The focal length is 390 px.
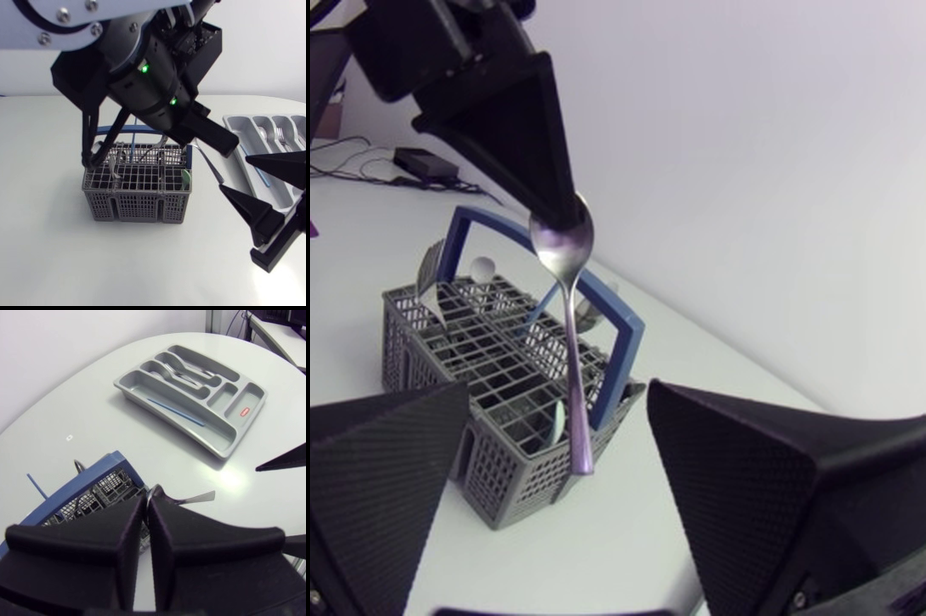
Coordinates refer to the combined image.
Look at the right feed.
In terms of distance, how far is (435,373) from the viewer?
277mm

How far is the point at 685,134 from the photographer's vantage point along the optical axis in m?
0.748

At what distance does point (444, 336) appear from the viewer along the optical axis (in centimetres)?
30.4

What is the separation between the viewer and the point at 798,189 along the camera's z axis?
0.665 metres

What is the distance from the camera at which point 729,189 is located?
0.733 meters

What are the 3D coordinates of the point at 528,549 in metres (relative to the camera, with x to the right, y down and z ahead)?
(-0.069, 0.210, 0.282)

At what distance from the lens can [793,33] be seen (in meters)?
0.571

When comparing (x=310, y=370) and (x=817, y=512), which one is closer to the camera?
(x=817, y=512)

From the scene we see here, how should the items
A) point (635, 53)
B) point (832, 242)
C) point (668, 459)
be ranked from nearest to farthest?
point (668, 459)
point (832, 242)
point (635, 53)

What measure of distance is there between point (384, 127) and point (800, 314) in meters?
1.702

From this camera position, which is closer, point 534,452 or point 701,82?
point 534,452

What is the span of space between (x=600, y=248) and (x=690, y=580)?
74.2 centimetres

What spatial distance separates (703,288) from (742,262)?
10.2 cm

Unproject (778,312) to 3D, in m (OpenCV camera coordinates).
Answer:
(0.324, 0.011, 0.739)

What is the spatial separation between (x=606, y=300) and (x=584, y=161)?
0.722 m

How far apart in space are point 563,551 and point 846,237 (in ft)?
2.232

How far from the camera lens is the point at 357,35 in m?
0.085

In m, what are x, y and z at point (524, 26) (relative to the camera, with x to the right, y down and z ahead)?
(-0.238, -0.801, 0.872)

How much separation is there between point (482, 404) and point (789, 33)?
2.683ft

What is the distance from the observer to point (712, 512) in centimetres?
7.6

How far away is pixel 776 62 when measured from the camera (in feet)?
2.001

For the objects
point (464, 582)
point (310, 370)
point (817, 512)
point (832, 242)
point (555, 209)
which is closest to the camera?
point (817, 512)

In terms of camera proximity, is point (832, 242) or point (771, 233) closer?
point (832, 242)
